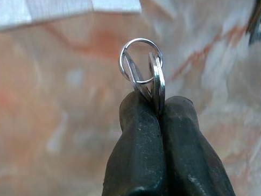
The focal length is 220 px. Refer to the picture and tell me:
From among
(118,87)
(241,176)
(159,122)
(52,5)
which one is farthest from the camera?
(241,176)

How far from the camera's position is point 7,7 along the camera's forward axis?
0.107m

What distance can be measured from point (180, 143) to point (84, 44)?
9.5cm

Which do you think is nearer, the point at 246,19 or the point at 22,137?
the point at 22,137

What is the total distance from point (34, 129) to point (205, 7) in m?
0.159

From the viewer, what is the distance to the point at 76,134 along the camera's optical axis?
15.7 cm

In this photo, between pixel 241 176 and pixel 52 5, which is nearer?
pixel 52 5

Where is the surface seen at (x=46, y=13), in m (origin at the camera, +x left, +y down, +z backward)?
(0.045, -0.045, -0.117)

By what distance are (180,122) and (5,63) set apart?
96 mm

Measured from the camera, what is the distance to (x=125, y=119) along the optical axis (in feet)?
0.265

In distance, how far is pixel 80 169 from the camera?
0.565 ft

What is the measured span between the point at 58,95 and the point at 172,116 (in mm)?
87

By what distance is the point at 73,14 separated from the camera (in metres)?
0.124

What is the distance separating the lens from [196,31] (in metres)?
0.182

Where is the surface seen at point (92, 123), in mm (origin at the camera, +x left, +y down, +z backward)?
(28, 19, -162)

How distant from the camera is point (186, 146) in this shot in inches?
2.44

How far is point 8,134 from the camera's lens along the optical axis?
0.131m
